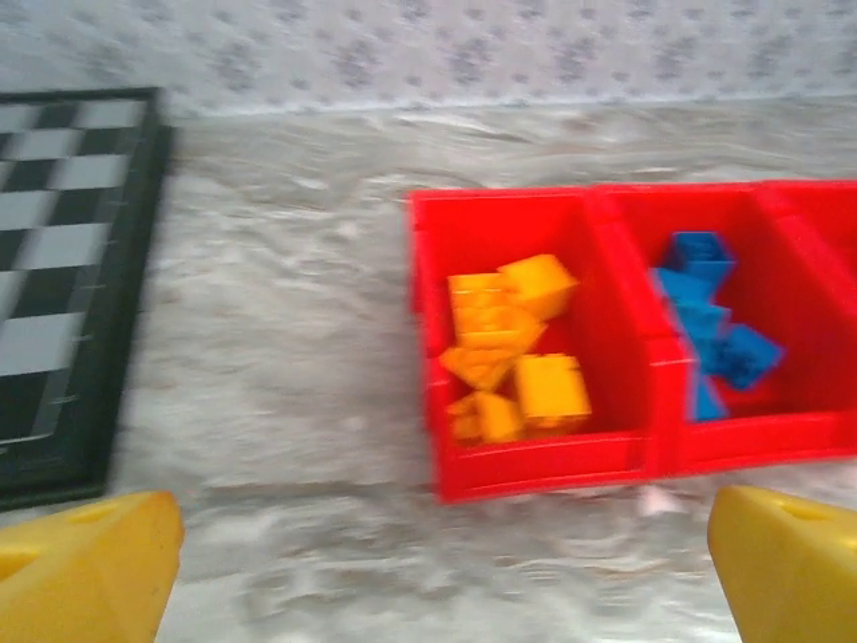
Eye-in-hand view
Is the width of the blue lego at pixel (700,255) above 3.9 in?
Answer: No
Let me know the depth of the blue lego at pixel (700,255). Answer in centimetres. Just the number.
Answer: 36.2
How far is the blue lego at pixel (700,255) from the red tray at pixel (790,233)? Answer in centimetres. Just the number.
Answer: 5.4
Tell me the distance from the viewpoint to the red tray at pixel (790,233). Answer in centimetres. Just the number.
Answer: 32.5
